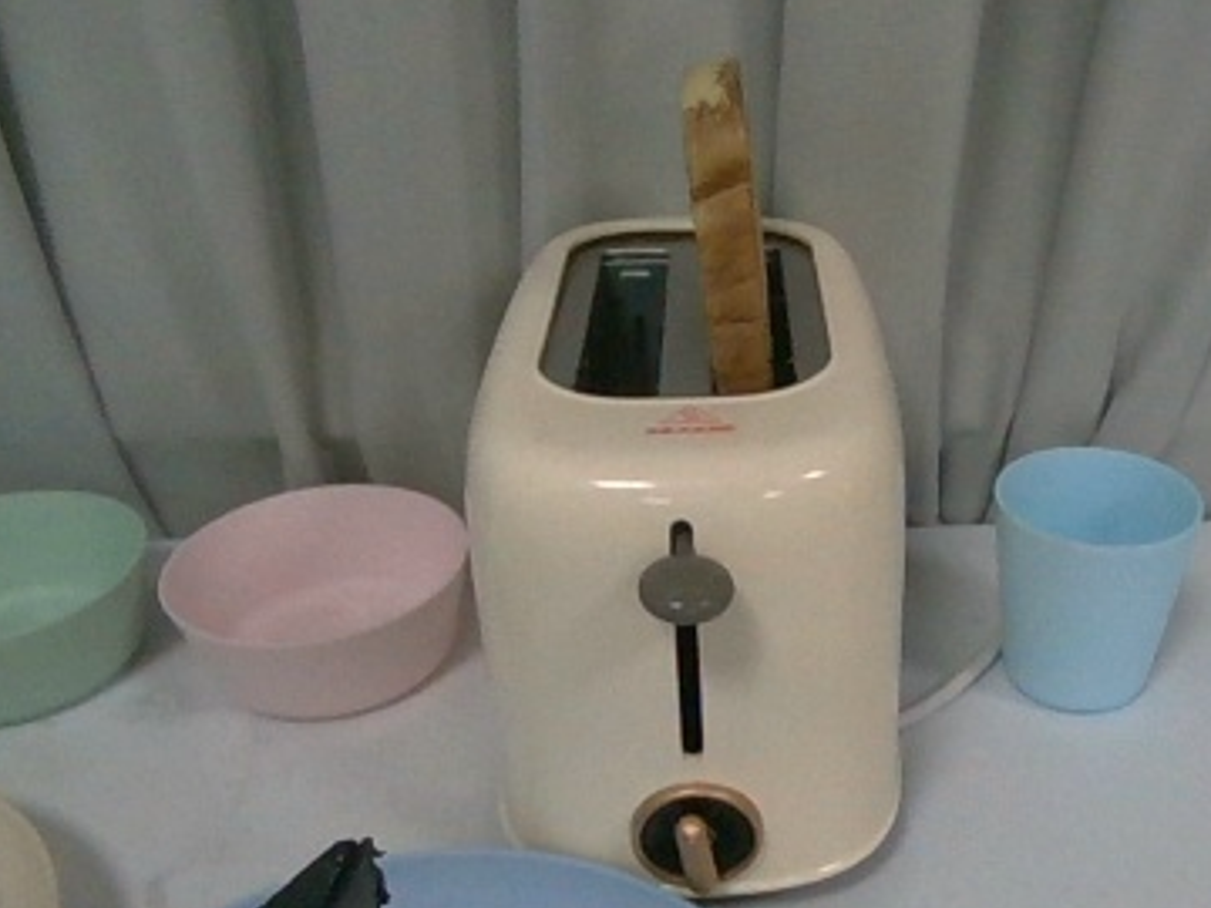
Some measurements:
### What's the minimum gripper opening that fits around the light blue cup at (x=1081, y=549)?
roughly 6.6 cm

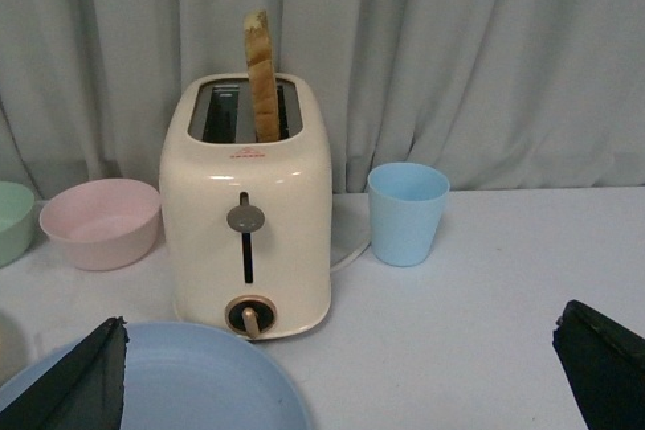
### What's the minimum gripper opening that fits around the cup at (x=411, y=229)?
roughly 6.6 cm

